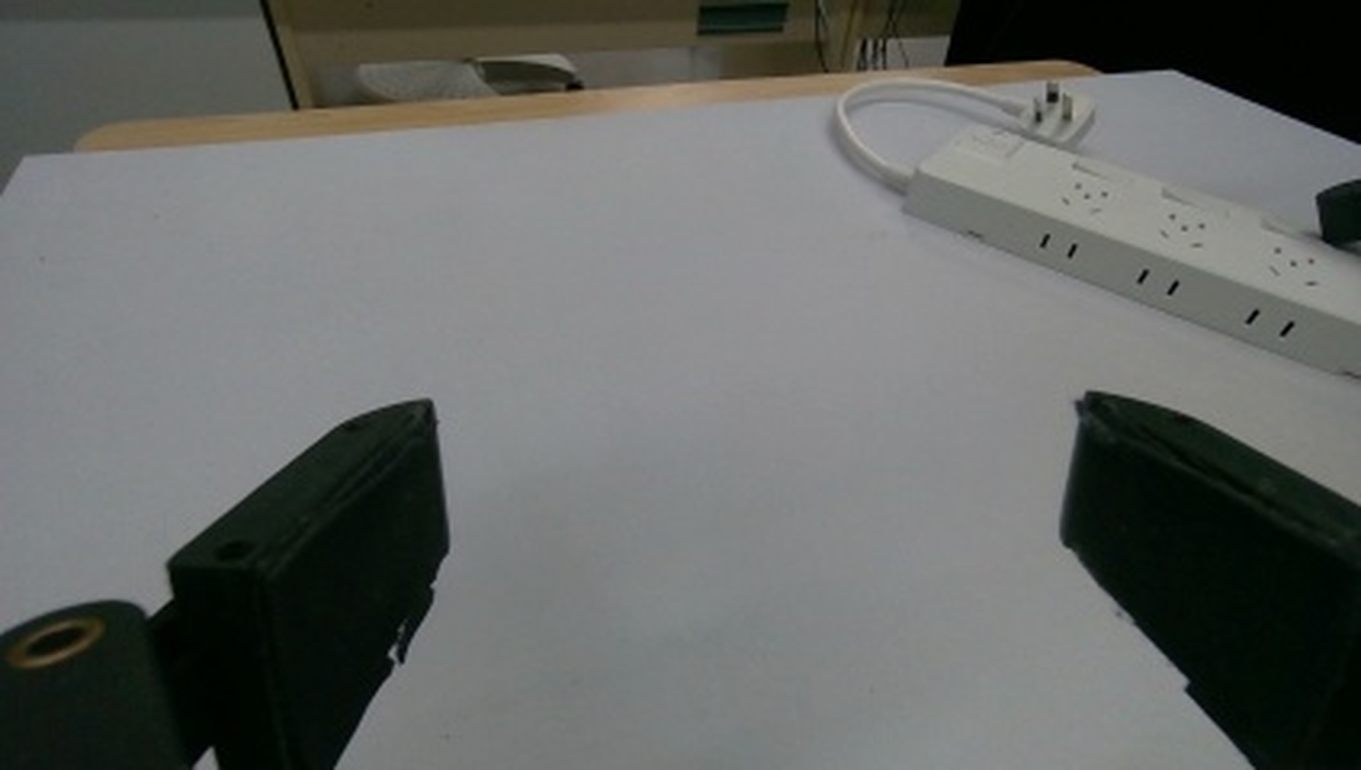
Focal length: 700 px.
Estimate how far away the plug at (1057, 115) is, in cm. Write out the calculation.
True span ≈ 3.6 cm
Endpoints: (1031, 104), (1087, 129)
Span in the image = √((1087 - 1031)² + (129 - 104)²) = 61 px
Distance = focal length · true span / span in the image = 700 · 3.6 / 61 = 41.3 cm
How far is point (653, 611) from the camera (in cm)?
18.3
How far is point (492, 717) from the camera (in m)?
0.160
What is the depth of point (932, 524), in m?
0.211
